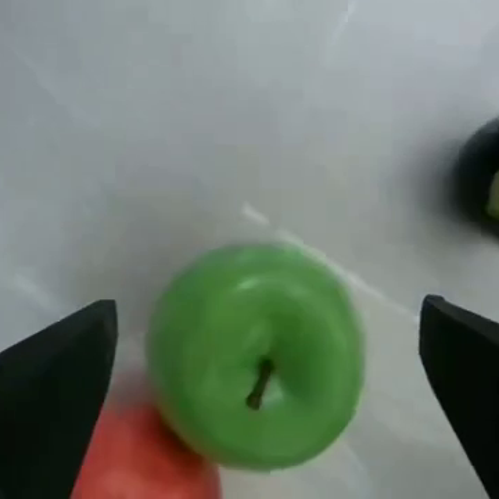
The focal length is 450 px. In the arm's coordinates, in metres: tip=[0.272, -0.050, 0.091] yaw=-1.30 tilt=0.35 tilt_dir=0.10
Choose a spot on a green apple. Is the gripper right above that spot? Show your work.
Green apple: at (255, 352)
Spot straight below the gripper: (262, 303)
Error right in the image ~ -0.002 m
Error up in the image ~ -0.015 m
Image right, in the arm's axes = (cos(yaw), sin(yaw)) = (cos(-1.30), sin(-1.30)) = (0.267, -0.964)
Image up, in the arm's axes = (-sin(yaw), cos(yaw)) = (0.964, 0.267)
Move = error right * image right + error up * image up = -0.002 * (0.267, -0.964) + (-0.015) * (0.964, 0.267) = (-0.015, -0.002) m
Goal = tip + move = (0.272, -0.050) + (-0.015, -0.002) = (0.257, -0.052) m
Distance to move = sqrt((-0.015)**2 + (-0.002)**2) = 0.015 m
Lined up (within 0.02 m)? 0.015 < 0.02, so yes
